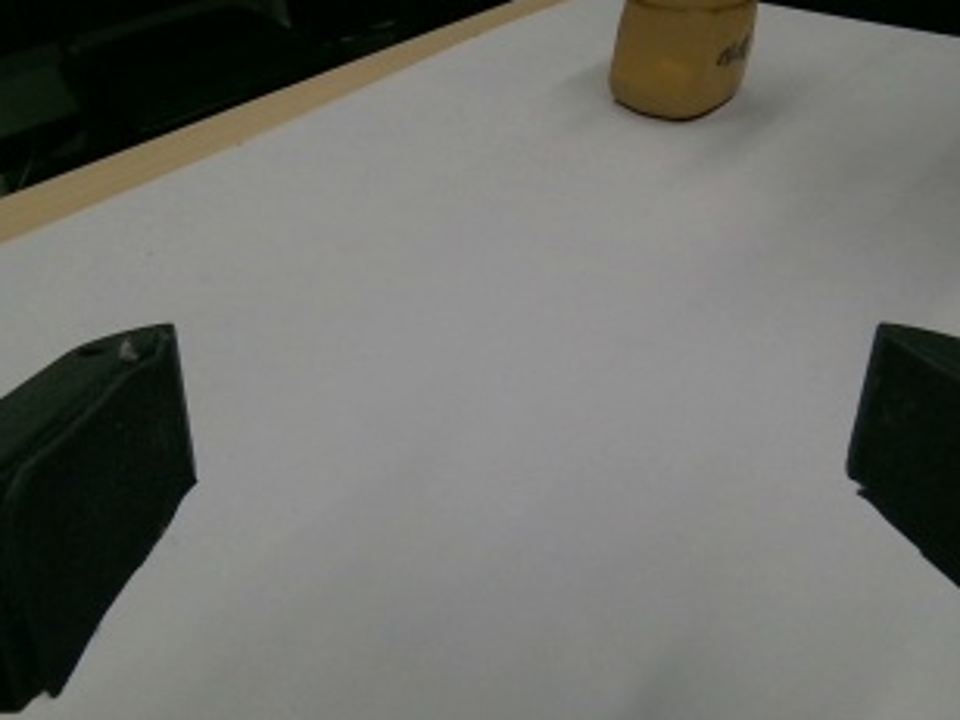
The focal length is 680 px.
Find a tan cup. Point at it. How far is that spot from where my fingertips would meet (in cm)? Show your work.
Where the fingertips would meet: at (531, 391), depth ≈ 11.4 cm
Tan cup: at (687, 20), depth ≈ 35.1 cm
Ahead = object depth - fingertip depth = 35.1 - 11.4 = 23.7 cm
Right of the fingertips ≈ 10.2 cm
Down from the fingertips ≈ -17.8 cm
Distance = √(ahead² + right² + down²) = √(23.7² + 10.2² + (-17.8)²) = 31.3 cm
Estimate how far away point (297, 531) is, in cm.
20.6
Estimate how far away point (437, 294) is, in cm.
28.6
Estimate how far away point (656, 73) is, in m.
0.37
